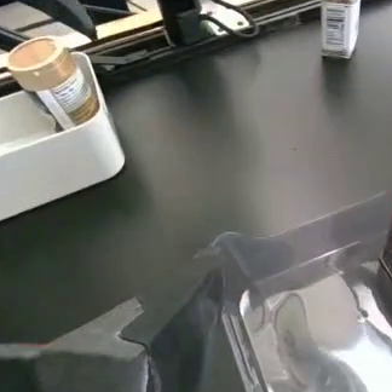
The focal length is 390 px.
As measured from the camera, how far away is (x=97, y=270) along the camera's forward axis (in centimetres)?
40.8

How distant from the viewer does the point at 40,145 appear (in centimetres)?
41.8

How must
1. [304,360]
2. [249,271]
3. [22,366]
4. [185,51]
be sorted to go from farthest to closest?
[185,51]
[249,271]
[304,360]
[22,366]

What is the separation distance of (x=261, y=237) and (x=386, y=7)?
0.475 meters

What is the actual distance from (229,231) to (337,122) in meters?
0.195

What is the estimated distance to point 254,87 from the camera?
1.748 feet

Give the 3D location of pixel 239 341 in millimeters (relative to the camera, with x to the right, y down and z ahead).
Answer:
(37, 122, 328)

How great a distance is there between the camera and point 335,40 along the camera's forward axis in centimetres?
51.7

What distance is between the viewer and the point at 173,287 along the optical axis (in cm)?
8.1

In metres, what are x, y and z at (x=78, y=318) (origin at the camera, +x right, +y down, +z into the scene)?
(-0.103, 0.111, 0.380)

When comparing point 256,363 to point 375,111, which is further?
point 375,111

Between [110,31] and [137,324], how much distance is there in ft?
2.214

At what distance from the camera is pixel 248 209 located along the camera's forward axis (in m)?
0.409

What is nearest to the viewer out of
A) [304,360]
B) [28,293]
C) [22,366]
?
[22,366]

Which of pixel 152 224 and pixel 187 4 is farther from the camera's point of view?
pixel 187 4

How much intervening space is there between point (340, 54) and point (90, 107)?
0.341 metres

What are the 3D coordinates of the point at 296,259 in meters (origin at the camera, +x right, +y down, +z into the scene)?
(0.094, 0.060, 0.358)

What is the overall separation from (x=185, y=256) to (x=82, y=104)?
0.676 feet

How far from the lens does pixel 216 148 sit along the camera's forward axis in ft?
1.561

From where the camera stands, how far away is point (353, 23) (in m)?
0.496

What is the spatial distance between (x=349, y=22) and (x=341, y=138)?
6.75 inches

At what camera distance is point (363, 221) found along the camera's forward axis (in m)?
0.365

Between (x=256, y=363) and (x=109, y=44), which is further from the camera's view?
(x=109, y=44)
